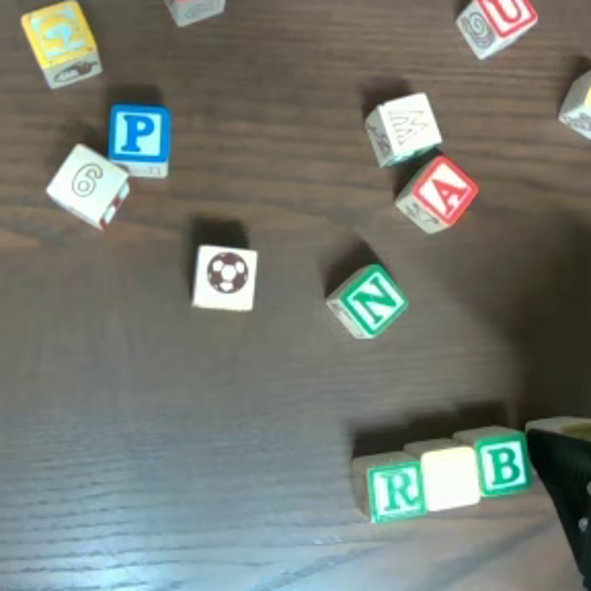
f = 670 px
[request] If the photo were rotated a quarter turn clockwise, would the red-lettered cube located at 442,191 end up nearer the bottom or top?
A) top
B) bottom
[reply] B) bottom
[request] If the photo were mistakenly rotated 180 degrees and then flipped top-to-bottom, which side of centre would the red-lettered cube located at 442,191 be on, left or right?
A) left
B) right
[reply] A) left
